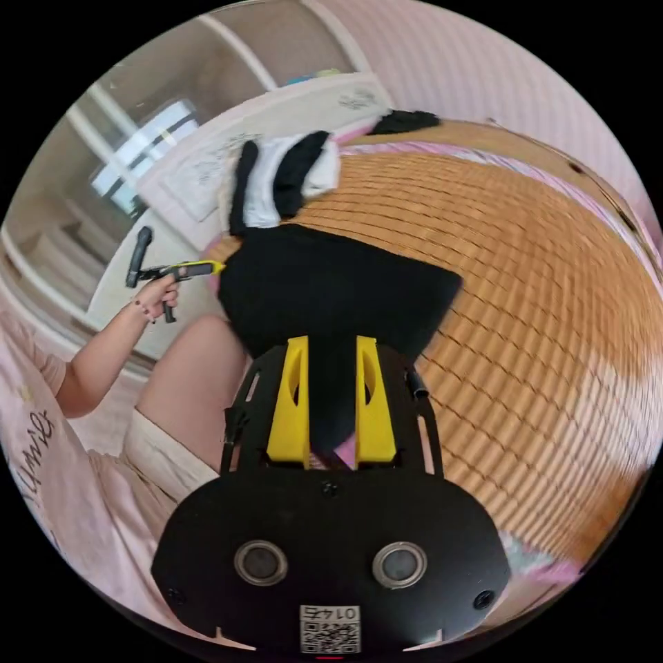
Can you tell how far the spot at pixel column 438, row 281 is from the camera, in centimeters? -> 27.5
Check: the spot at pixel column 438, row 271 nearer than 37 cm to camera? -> yes
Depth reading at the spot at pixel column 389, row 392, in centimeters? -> 8.1
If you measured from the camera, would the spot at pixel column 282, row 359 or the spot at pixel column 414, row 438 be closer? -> spot at pixel column 414, row 438
